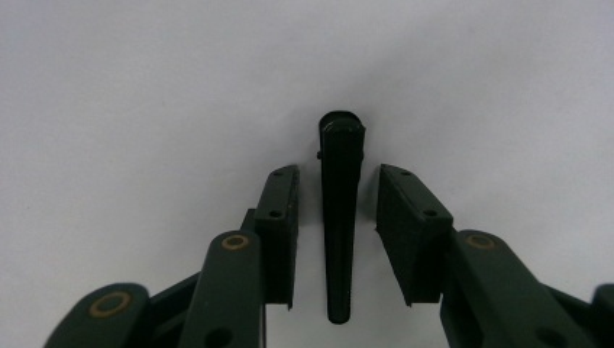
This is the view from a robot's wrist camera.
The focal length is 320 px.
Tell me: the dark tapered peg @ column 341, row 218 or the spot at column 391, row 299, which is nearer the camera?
The dark tapered peg @ column 341, row 218

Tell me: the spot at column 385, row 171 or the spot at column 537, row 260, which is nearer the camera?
The spot at column 385, row 171

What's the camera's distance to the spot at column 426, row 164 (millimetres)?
107 millimetres

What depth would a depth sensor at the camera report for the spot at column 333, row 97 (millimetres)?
101 millimetres

